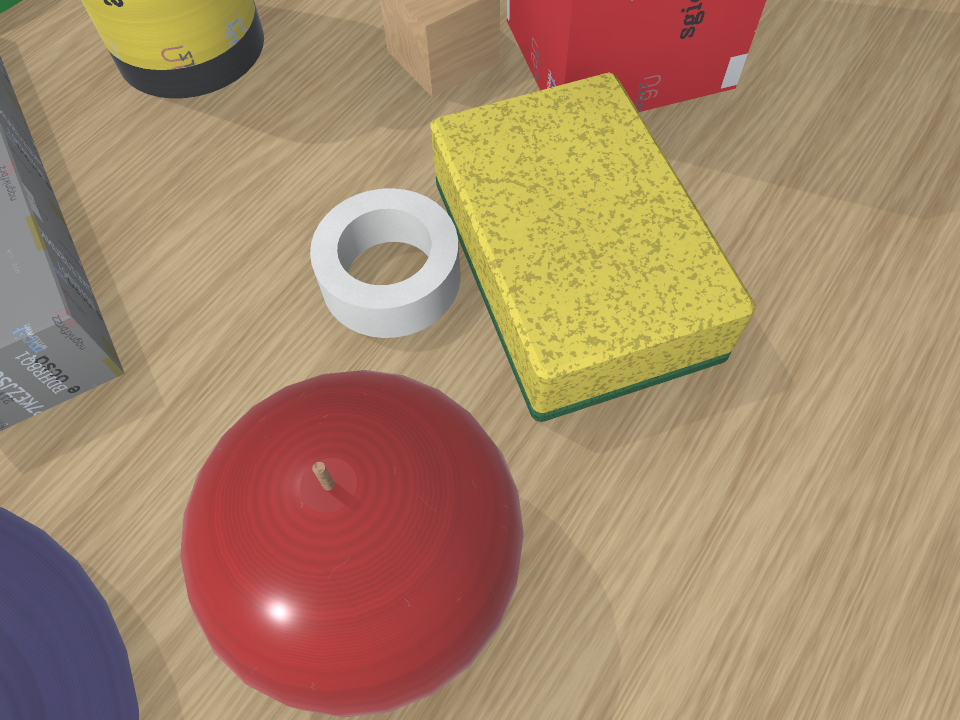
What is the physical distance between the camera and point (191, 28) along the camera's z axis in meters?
0.30

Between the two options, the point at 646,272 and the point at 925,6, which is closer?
the point at 646,272

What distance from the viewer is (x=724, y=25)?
286 mm

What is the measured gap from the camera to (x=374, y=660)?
0.16 meters

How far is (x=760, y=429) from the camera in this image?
24.8 cm

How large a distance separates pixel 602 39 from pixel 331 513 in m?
0.20

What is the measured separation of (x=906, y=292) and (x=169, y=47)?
290 millimetres

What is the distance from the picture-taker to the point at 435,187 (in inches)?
11.72

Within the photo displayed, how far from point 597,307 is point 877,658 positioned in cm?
12.5

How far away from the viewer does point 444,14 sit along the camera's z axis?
29.3 cm

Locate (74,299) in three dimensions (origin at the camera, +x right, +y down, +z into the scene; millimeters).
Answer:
(-128, -19, 243)

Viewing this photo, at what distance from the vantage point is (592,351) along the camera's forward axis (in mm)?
224

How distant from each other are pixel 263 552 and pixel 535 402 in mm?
105

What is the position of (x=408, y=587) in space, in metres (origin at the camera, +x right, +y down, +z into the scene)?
(-0.015, 0.047, 0.158)

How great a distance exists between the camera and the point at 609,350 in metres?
0.22

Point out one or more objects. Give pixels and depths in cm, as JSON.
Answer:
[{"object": "sponge", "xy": [585, 246], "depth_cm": 24.2}]

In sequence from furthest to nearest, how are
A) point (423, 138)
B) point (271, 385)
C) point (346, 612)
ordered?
point (423, 138) → point (271, 385) → point (346, 612)
